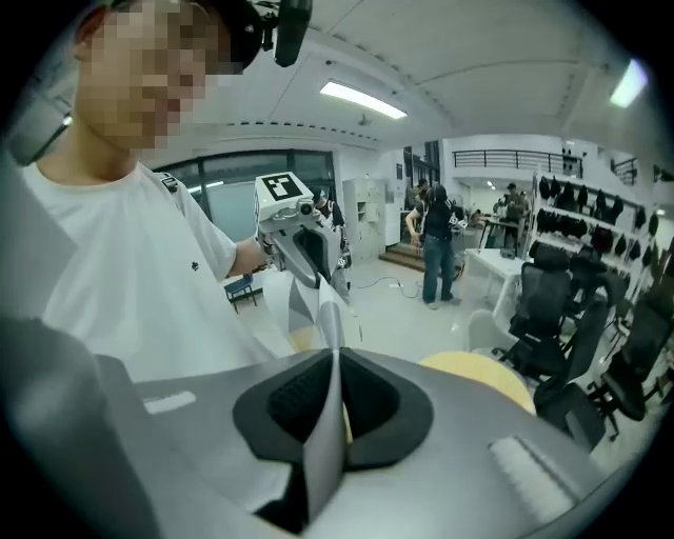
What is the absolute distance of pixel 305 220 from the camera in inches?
9.55

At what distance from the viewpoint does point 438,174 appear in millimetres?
5226

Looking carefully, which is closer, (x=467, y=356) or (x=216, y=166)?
(x=467, y=356)

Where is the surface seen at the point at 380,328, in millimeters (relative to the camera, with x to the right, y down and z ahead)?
(527, 695, 1792)

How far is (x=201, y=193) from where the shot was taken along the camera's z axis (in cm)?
213.3

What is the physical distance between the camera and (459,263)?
8.805 feet

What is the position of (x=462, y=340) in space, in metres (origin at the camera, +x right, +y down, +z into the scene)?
(1.394, 0.772, 1.401)

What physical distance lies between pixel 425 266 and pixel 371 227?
190.3 cm

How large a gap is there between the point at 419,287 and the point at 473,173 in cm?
592.1

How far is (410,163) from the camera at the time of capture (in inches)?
173.32

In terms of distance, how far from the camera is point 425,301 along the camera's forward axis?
6.701ft

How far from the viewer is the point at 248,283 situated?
2233 millimetres

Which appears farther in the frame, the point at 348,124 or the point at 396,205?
the point at 396,205

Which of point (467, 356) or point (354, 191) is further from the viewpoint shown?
point (354, 191)

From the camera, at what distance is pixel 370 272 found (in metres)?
3.207

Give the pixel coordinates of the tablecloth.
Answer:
[325,436]

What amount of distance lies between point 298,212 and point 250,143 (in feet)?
10.032

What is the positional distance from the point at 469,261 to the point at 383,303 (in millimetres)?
1312
